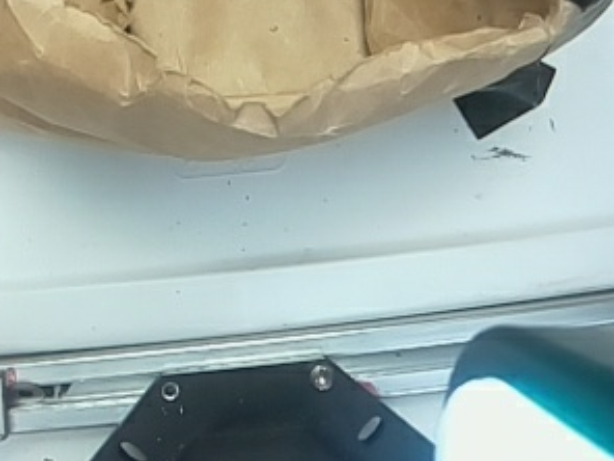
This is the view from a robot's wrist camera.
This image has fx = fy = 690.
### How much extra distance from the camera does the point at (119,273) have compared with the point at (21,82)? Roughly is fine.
0.11 meters.

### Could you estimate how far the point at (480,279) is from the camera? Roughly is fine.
0.30 meters.

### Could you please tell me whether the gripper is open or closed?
It can't be determined clearly.

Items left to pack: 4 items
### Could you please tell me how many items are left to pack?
There are 4 items left to pack.

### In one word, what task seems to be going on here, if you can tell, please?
Unclear

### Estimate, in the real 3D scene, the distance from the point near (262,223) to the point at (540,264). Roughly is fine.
0.12 meters.

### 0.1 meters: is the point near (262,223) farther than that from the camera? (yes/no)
Yes.

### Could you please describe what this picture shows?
A crumpled brown paper lining or bag sits at the top of a pale surface, with a metal rail, a black plate and a teal and white object along the bottom.

